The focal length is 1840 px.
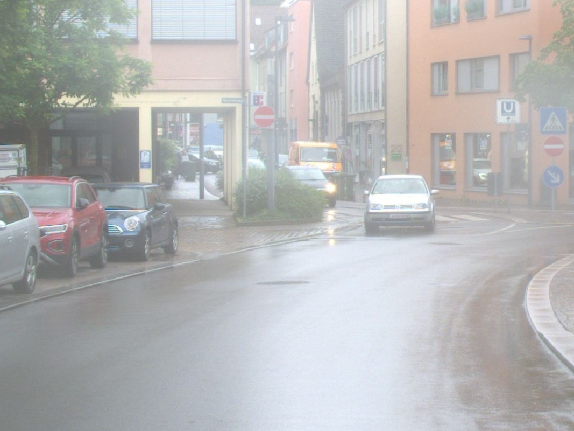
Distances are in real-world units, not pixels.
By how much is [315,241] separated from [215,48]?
622 cm

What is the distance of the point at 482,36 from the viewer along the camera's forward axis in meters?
72.5

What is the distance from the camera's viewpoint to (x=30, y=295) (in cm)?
2529

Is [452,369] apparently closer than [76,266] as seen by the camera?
Yes

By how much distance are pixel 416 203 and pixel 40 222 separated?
22.0m

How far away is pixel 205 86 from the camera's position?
51.8 metres

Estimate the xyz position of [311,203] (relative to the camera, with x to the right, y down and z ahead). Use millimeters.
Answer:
(651, -311, 49851)

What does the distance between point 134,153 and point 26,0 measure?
3718cm

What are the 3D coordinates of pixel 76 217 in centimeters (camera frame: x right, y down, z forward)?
(-326, 4, 2873)

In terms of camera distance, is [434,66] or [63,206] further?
[434,66]

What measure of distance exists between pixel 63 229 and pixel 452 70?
4903 cm

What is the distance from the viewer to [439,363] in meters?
15.5

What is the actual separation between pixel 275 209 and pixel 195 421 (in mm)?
38438

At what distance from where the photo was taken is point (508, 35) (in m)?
69.5

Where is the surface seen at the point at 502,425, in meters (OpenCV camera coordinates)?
(1.35, 1.31, 11.56)

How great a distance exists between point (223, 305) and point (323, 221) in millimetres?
27730

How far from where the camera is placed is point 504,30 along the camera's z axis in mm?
70089

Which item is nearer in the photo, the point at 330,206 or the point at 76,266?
the point at 76,266

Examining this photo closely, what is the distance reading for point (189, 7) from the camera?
5183cm

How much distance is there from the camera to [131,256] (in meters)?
35.0

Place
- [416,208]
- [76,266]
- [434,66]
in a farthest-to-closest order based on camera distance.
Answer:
[434,66] → [416,208] → [76,266]

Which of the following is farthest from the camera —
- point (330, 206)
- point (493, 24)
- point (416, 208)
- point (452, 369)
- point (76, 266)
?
point (493, 24)

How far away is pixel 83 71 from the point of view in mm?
35881
